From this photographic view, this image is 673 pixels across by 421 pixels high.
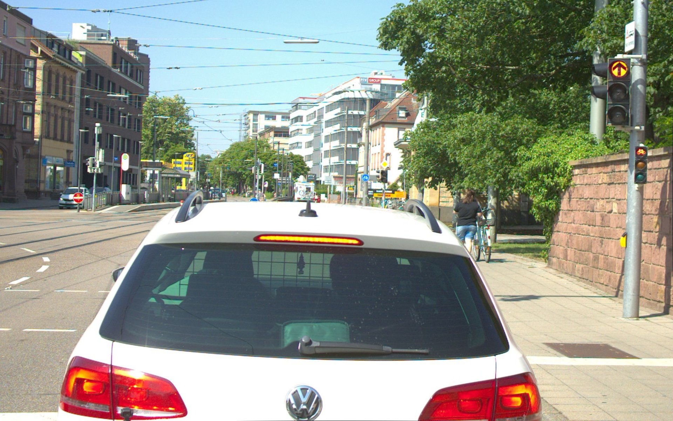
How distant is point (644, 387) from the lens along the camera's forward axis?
30.1 feet

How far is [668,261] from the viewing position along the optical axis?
620 inches

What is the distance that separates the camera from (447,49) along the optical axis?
1111 inches

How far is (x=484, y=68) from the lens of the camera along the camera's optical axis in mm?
29227

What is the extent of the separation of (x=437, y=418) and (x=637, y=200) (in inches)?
566

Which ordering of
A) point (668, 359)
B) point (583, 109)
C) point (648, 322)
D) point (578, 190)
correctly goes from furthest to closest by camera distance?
1. point (583, 109)
2. point (578, 190)
3. point (648, 322)
4. point (668, 359)

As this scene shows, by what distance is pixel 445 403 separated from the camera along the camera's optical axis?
3648 mm

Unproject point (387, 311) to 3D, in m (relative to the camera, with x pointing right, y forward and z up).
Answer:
(0.17, 3.81, -0.33)

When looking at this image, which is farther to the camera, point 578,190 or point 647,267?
point 578,190

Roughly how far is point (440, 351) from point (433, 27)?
24.4m

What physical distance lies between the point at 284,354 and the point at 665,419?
184 inches

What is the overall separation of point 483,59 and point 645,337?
13552mm

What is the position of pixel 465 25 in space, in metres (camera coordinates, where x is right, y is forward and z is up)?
(2.75, 25.23, 3.77)

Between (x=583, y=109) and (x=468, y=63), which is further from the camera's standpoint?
(x=583, y=109)

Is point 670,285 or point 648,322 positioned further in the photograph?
point 670,285

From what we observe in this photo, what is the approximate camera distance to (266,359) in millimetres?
3673

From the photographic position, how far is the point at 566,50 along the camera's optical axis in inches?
1291

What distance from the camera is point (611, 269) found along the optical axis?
18797 millimetres

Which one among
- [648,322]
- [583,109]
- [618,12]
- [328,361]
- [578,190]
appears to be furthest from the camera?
[583,109]

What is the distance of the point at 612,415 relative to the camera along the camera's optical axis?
25.8 ft

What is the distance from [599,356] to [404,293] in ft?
25.2

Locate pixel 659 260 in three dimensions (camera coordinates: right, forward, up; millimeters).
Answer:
(4386, 16216, -725)

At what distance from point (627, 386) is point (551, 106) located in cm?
3231
